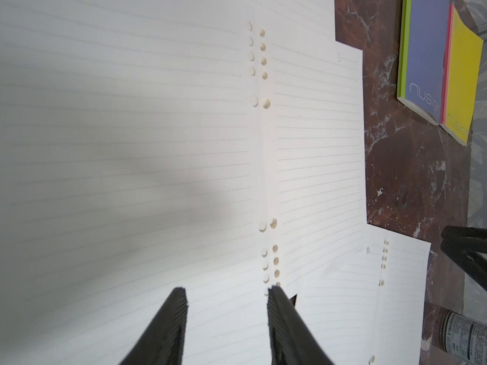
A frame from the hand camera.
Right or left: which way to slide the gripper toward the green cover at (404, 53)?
right
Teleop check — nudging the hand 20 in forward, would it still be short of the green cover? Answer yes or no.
no
